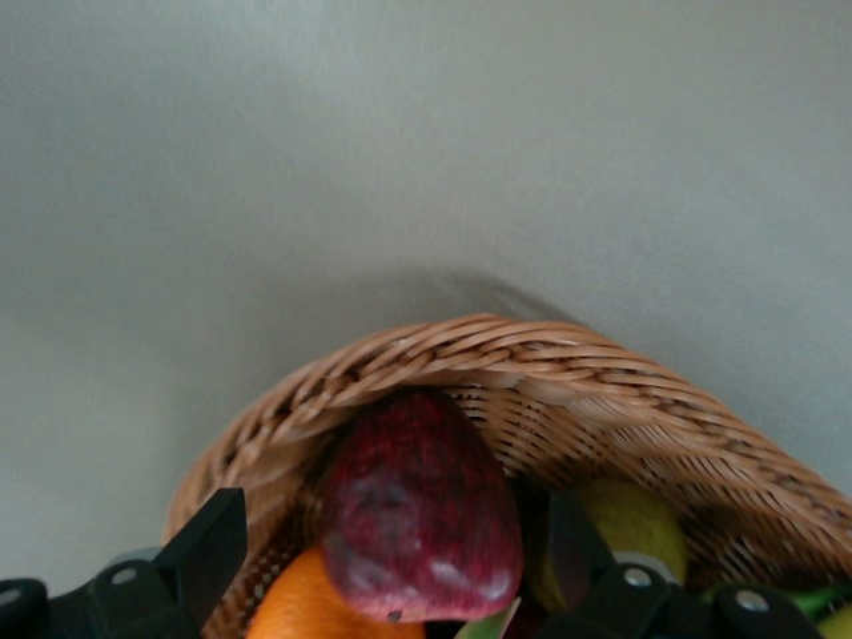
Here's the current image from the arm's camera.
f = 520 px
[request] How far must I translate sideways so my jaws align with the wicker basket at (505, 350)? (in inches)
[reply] right by 1.4 in
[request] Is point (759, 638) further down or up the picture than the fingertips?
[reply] down
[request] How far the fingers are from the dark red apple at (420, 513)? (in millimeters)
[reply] 7 mm
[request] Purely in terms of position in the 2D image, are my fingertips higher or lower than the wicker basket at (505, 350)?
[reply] lower
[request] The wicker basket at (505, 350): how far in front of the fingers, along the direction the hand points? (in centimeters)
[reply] 0.7 cm
